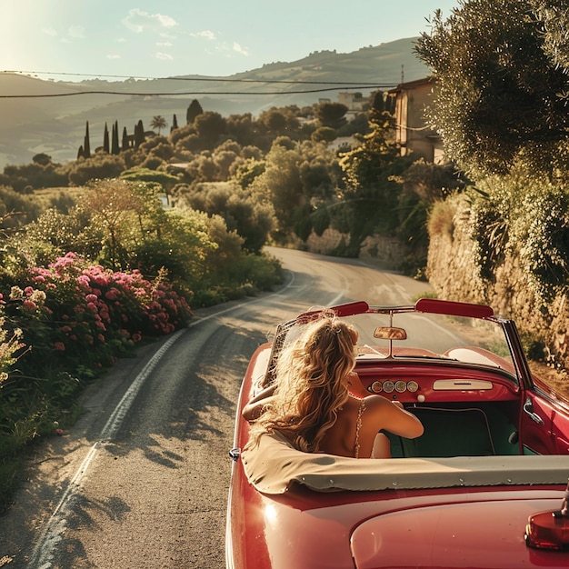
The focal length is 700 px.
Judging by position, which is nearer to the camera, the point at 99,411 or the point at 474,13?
the point at 99,411

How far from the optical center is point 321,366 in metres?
3.21

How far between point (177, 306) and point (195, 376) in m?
6.39

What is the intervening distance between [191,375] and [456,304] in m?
7.00

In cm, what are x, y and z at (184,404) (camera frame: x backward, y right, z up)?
(-929, -134, -159)

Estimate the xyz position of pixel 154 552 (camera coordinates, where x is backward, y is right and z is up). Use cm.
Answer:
(-521, -97, -200)

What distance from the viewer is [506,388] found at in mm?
4965

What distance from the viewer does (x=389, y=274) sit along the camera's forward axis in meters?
34.7

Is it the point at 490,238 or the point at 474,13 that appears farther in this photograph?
the point at 490,238

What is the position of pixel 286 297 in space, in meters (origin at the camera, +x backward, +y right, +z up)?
(-25.80, 0.08, -0.49)

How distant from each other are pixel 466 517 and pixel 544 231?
10.4 metres

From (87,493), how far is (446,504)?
4.61 m

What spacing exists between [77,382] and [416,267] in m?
26.7

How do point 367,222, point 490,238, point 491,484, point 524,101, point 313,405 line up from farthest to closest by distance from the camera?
point 367,222 → point 490,238 → point 524,101 → point 313,405 → point 491,484

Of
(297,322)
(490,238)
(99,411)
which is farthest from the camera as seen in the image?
(490,238)

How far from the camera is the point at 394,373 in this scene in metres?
5.18

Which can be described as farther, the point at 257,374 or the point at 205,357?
the point at 205,357

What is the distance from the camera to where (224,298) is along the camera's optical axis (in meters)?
24.5

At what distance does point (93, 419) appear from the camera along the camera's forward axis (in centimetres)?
880

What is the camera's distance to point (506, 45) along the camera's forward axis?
1052 cm

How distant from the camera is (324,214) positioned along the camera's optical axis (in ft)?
170

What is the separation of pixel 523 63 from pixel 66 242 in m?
13.5

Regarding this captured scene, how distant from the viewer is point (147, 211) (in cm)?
2352
